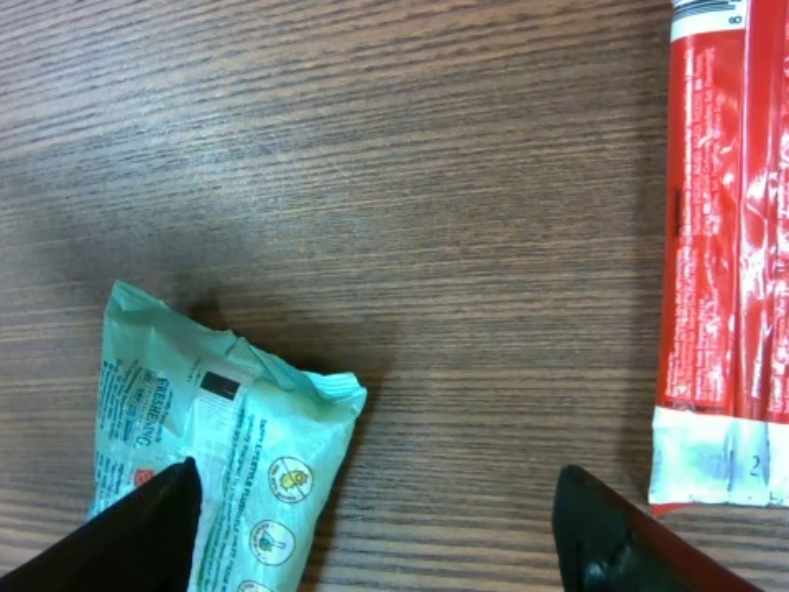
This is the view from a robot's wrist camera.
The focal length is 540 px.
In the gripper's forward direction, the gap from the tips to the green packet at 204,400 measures 0.045 m.
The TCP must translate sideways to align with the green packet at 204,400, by 0.046 m left.
